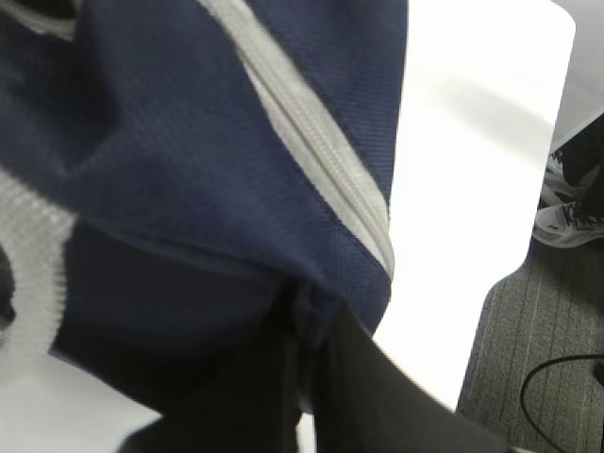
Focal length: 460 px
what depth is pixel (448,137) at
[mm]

About 377 mm

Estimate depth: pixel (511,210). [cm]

About 35.9 cm

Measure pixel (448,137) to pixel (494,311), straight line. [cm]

About 82.1 cm

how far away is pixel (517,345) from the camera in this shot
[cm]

About 105.2 cm

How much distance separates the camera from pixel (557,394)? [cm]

About 103.5 cm

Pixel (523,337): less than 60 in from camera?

Yes

